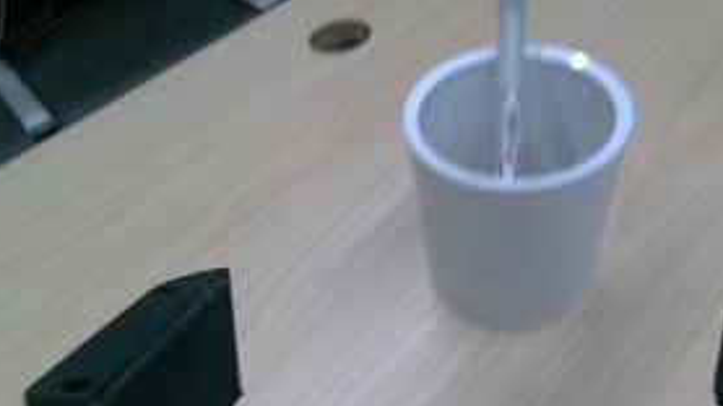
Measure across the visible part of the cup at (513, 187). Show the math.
Physical size ≈ 7.3 cm
Edges: (417, 187), (612, 187)
Size in pixels = 612 - 417 = 195 px
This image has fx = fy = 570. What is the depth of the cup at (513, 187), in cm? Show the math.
Depth = focal length × physical size / size in pixels = 570 × 7.3 / 195 = 21.3 cm
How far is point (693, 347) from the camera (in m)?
0.252
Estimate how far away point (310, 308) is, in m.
0.286
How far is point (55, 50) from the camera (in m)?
1.797
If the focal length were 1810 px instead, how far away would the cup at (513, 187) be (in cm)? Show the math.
Depth = focal length × physical size / size in pixels = 1810 × 7.3 / 195 = 67.8 cm
